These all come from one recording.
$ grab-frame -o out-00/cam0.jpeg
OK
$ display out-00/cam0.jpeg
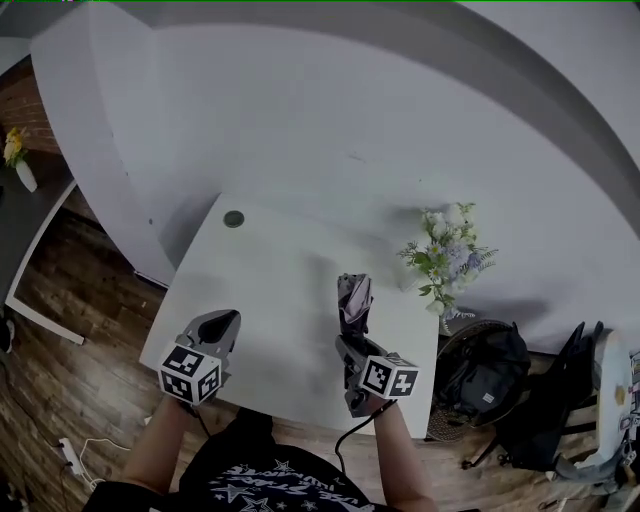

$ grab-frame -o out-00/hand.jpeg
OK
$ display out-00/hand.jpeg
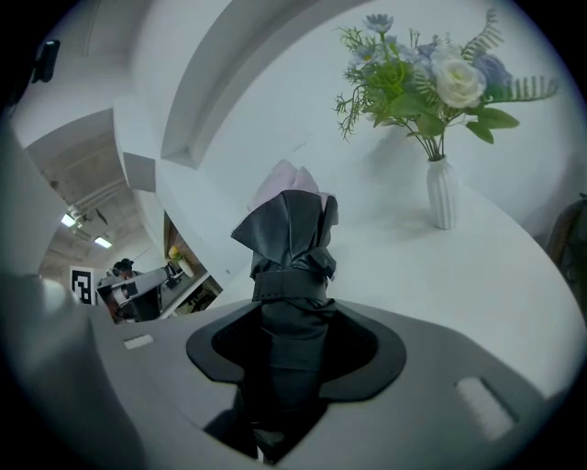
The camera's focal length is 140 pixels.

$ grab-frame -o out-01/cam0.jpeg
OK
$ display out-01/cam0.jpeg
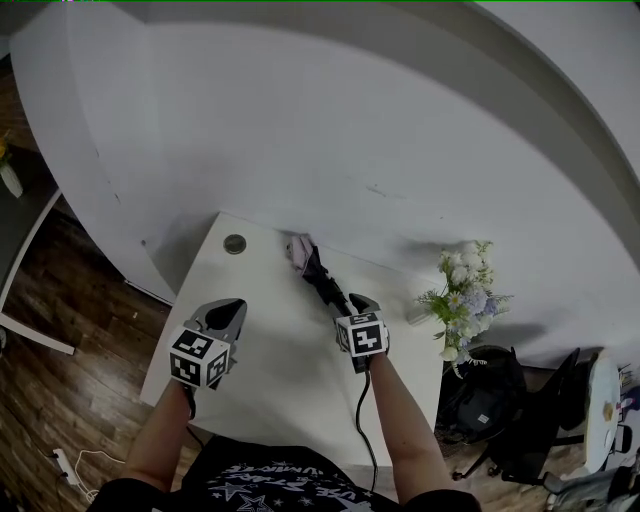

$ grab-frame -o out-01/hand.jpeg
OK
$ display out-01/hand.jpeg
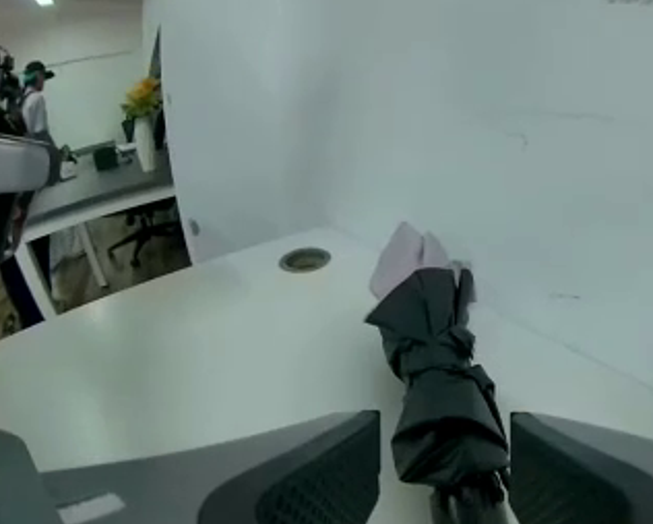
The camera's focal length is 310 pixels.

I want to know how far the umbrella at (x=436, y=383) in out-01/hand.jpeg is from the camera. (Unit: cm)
Approx. 15.0cm
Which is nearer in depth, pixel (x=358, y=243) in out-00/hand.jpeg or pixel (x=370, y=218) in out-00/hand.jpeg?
Pixel (x=358, y=243) in out-00/hand.jpeg
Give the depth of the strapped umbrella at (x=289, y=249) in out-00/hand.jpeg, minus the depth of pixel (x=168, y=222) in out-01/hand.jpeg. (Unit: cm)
-257.8cm
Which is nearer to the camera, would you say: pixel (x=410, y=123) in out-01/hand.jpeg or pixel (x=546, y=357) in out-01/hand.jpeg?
Pixel (x=546, y=357) in out-01/hand.jpeg
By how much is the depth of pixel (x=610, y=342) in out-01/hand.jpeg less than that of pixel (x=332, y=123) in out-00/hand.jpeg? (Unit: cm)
12.4cm
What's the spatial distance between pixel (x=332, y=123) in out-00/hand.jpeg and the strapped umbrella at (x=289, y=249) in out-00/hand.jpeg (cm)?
Approx. 37.1cm
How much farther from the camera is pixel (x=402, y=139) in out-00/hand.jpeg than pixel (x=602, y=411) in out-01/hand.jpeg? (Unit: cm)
8.6cm
